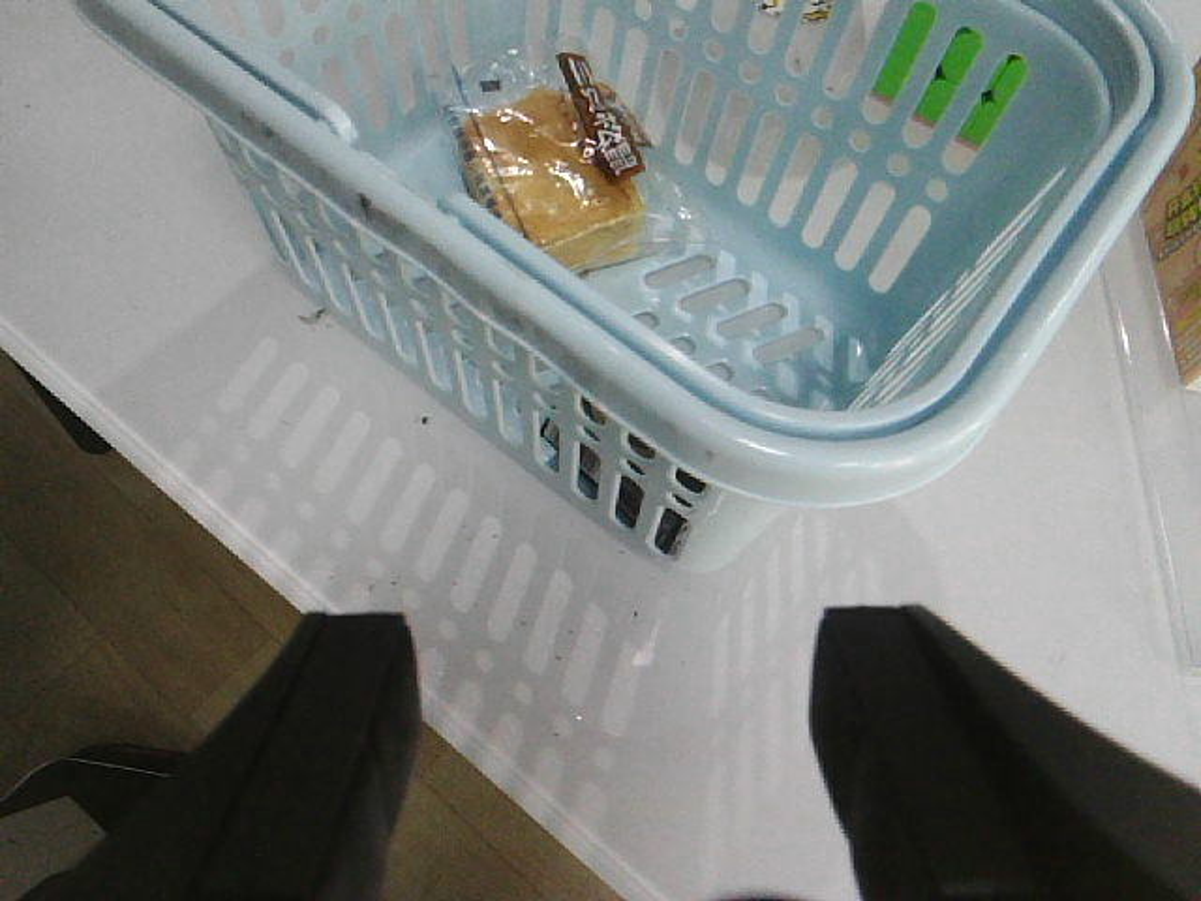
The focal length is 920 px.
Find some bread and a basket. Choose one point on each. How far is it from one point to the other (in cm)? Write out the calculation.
Bread: at (528, 169), depth ≈ 41.1 cm
Basket: at (911, 173), depth ≈ 37.9 cm
Difference in the image plane ≈ 15.9 cm
Depth difference = 41.1 - 37.9 = 3.2 cm
Total distance = √(difference in the image plane² + depth difference²) = √(15.9² + 3.2²) = 16.2 cm
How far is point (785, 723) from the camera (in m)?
0.368
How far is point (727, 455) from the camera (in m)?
0.213
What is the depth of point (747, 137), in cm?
42.0
